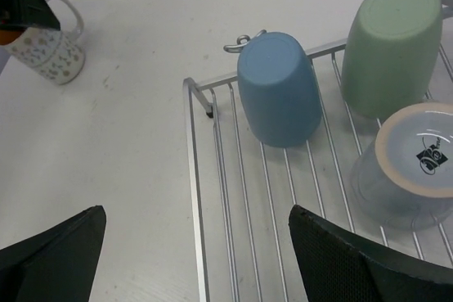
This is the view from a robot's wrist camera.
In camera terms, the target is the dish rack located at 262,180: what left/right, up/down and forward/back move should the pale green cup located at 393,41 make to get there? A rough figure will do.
left: 62 mm, down: 105 mm, forward: 161 mm

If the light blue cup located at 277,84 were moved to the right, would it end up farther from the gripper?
yep

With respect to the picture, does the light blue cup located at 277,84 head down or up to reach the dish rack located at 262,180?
down

